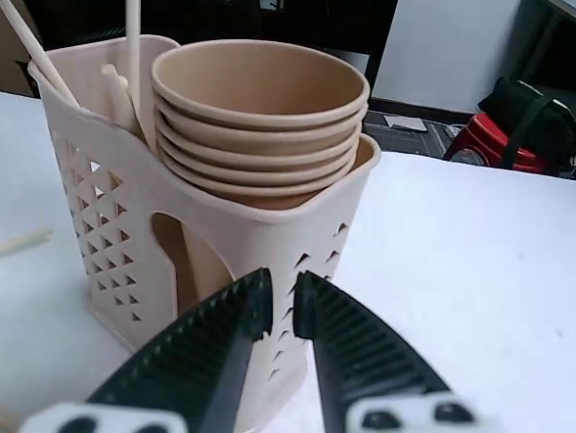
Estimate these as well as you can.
Report the depth value at the spot at (543, 395).
1. 6cm
2. 28cm
3. 10cm
4. 17cm
=> 2
Report the depth value at the spot at (363, 370).
1. 5cm
2. 9cm
=> 2
Report the depth value at the nested paper cups at (259, 88).
1. 19cm
2. 28cm
=> 1
Report the depth value at the spot at (522, 0).
1. 168cm
2. 40cm
3. 345cm
4. 82cm
=> 1
